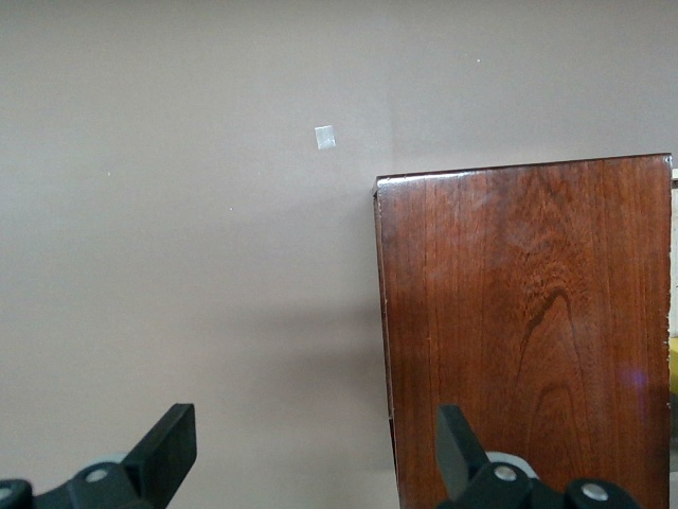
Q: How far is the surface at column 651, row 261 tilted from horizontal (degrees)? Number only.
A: 0
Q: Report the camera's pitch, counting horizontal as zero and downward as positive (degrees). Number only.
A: 83
